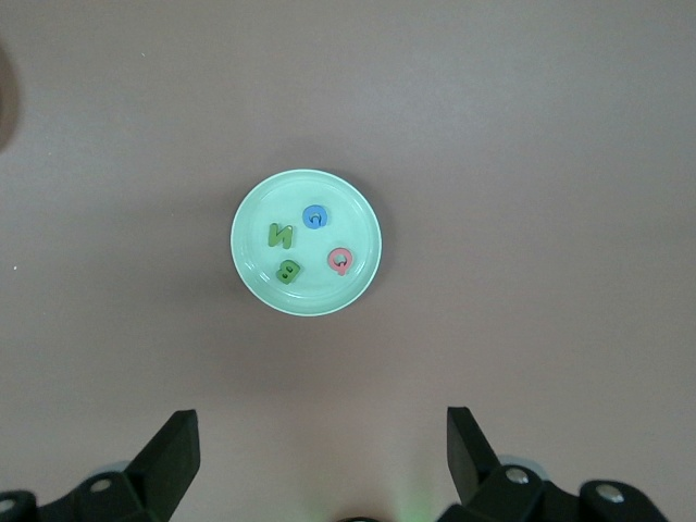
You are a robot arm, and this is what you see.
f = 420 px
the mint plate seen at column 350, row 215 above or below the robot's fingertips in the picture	above
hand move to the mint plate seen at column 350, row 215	right by 1.5 cm / up by 7.5 cm / forward by 41.0 cm
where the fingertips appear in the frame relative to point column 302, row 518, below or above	above
